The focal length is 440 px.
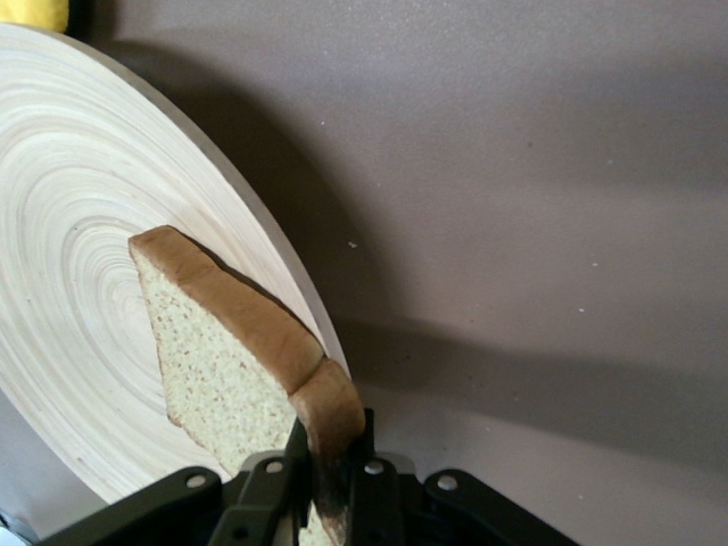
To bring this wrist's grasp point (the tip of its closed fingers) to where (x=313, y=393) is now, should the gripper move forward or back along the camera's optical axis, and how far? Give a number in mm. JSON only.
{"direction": "back", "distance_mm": 30}

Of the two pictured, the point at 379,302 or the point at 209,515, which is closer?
the point at 209,515

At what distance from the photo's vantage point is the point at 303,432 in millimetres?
137

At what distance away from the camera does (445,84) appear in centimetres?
13.3

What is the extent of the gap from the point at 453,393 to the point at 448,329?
3.0cm

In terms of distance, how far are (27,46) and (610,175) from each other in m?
0.198

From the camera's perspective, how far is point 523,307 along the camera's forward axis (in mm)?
152

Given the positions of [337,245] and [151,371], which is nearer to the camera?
[337,245]

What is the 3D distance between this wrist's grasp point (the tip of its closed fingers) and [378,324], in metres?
0.046

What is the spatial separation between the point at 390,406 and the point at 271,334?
79 millimetres

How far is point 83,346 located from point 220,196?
0.191m

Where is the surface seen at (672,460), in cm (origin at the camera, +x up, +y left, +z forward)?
(-6.4, -10.6, 15.1)

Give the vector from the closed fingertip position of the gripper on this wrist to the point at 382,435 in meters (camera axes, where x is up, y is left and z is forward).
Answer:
(-0.017, -0.018, 0.046)

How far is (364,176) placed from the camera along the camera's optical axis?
15.8 centimetres

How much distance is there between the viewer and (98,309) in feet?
0.814

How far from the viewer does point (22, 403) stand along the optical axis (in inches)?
11.18

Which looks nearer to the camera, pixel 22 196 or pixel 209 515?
pixel 209 515

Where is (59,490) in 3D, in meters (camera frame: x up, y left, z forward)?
(-0.236, 0.335, 0.476)

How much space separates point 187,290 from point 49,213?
0.119 metres

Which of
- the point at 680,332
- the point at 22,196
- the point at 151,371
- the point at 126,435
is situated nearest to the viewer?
the point at 680,332

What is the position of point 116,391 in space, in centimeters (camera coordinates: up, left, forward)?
(-7.3, 15.7, 27.3)

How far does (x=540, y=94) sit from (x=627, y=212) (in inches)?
1.64

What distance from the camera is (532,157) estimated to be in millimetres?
131

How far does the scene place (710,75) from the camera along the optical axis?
10.6 cm

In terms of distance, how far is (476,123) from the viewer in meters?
0.134

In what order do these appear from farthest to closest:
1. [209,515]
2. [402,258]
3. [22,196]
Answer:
[22,196]
[402,258]
[209,515]

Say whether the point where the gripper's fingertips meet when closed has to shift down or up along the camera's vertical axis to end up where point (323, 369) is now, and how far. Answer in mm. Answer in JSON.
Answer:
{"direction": "up", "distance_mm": 30}
